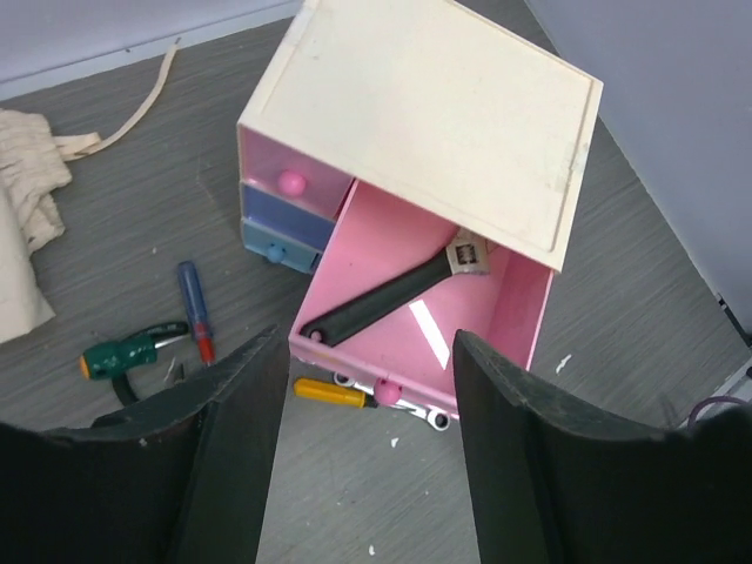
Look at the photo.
- Find the depth of the small pink drawer near [290, 183].
- Approx. 313 millimetres.
- How far to the side of the end effector does the black-handled adjustable wrench near [388, 295] lie?
- Right 11 millimetres.
- How deep is the black-handled adjustable wrench near [388, 295] relative to the fingertips, in the gripper's pointing direction?
- Approx. 130 millimetres.
- With respect to the gripper, is the chest near [435, 106] located on the left or on the right?
- Right.
- Is the separation between the beige cloth near [22, 223] and the tool tip below 180 millimetres?
- No.
- Should the end effector go left or right so it's aligned with the small pink drawer near [290, 183]?
- Left.
